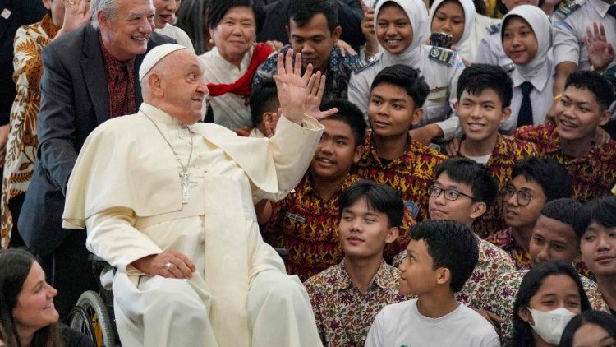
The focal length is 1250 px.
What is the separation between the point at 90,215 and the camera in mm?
5273

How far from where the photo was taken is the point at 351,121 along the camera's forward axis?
637 centimetres

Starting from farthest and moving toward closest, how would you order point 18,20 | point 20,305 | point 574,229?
point 18,20, point 574,229, point 20,305

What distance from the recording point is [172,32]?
6871 mm

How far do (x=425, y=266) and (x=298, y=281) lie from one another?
25.8 inches

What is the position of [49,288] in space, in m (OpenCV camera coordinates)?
(-1.02, 0.45, 4.93)

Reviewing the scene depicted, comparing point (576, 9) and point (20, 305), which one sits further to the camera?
point (576, 9)

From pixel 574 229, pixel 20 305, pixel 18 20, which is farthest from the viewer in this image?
pixel 18 20

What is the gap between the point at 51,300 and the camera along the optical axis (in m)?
4.89

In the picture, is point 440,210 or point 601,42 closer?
point 440,210

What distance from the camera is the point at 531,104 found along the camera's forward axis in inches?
299

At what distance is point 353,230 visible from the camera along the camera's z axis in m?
5.84

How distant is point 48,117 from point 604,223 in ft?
8.46

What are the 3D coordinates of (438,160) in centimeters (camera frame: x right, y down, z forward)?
(67, -7, 650)

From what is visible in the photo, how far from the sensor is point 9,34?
7.37 meters

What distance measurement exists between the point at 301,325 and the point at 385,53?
2.65m

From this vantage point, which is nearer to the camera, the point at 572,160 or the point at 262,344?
the point at 262,344

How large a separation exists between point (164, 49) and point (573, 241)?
214cm

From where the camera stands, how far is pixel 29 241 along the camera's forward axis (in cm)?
598

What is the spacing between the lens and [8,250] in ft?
16.3

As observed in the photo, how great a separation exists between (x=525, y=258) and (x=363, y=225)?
958 millimetres

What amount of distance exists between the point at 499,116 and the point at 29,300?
9.79 ft

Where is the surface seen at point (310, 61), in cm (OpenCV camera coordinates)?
(1, -62, 699)
